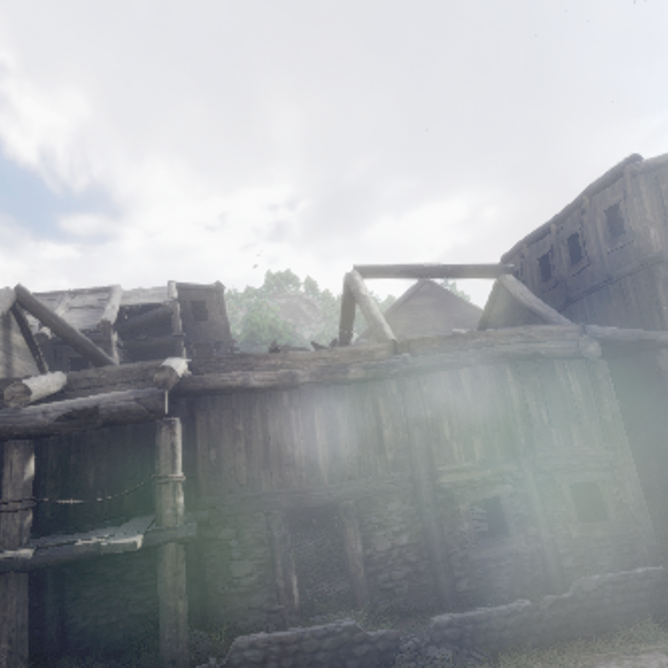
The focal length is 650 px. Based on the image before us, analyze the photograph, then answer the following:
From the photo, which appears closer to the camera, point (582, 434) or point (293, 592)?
point (293, 592)

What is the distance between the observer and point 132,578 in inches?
506

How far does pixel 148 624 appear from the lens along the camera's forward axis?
12618 mm

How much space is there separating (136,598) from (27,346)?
9631 millimetres

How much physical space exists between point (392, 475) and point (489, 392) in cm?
294

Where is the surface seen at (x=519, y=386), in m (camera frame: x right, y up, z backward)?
(4.36, -1.23, -14.53)

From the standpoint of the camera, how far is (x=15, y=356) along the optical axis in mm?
18574

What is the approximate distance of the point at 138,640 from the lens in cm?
1251

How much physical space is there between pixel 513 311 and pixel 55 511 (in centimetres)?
1287

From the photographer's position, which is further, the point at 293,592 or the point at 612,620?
the point at 293,592

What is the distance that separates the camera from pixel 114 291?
3084 cm

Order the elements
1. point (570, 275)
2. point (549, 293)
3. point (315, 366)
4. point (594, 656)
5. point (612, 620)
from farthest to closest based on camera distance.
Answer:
point (549, 293) → point (570, 275) → point (315, 366) → point (612, 620) → point (594, 656)

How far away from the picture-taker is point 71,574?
12.7 meters

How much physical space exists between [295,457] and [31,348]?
10.1m

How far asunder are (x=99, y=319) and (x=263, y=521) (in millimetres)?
15960

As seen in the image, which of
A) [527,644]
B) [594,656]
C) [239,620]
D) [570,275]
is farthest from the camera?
[570,275]

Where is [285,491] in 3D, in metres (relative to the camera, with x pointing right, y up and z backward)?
(-0.92, -3.25, -13.40)

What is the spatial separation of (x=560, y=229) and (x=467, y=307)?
1428cm

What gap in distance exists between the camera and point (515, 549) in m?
13.5

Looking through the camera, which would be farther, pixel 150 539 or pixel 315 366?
pixel 315 366

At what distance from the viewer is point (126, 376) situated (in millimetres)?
13666

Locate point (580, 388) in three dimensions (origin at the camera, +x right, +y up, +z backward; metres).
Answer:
(5.84, -1.30, -14.58)

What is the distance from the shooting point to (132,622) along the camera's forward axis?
12619 mm
